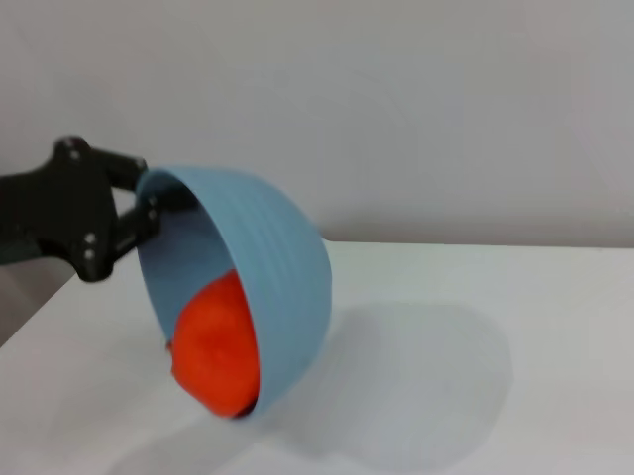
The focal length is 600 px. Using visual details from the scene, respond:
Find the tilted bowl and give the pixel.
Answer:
[272,259]

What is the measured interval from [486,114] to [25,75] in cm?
55.4

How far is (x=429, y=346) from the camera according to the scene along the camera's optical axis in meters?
0.445

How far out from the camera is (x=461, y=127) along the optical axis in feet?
1.644

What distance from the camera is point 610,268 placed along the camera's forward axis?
1.416 ft

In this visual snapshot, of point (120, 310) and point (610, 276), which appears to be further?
point (120, 310)

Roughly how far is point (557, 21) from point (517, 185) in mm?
147

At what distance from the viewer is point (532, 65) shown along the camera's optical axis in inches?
17.35

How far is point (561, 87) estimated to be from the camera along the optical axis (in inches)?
17.47

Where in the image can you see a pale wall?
[396, 99]

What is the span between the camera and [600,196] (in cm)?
49.2

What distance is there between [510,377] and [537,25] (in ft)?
0.791

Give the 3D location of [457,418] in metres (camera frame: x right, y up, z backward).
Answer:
(0.086, -0.115, -0.388)

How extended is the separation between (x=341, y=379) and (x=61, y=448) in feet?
0.919

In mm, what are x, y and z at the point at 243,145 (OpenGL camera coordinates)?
(-84, 97, -627)

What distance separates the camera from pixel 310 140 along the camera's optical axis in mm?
578

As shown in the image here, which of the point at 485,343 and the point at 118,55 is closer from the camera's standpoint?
the point at 485,343

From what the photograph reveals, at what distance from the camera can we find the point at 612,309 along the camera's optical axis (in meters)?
0.402

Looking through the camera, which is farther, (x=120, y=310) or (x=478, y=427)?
(x=120, y=310)

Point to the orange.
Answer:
(213, 342)
